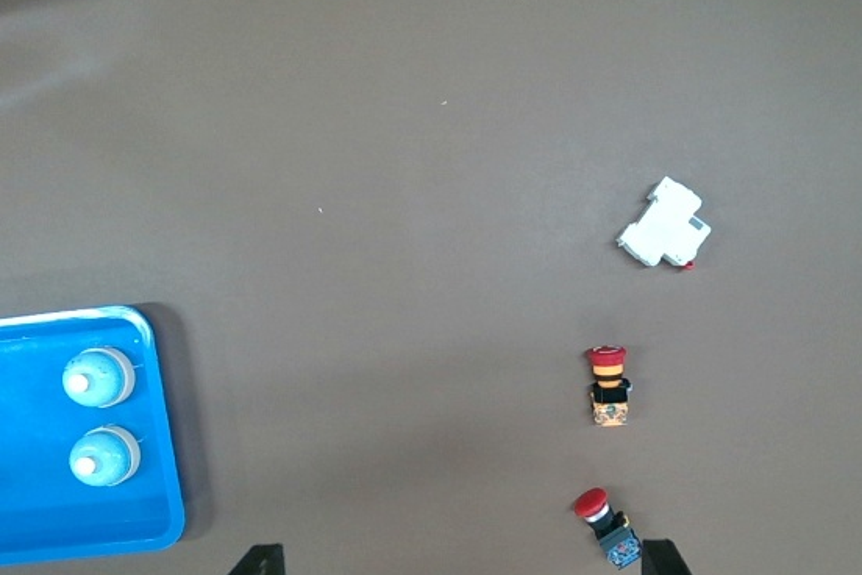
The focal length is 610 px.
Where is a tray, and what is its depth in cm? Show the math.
Location: (53, 516)
Endpoints: (71, 311), (94, 555)
Size in the image = sqrt((94 - 71)**2 + (555 - 311)**2) = 245 px
Actual size ~ 26.4 cm
Depth = focal length * actual size / size in the image = 610 * 26.4 / 245 = 65.7 cm
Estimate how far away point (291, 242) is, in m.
0.629
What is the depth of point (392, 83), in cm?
60.7
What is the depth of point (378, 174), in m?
0.617
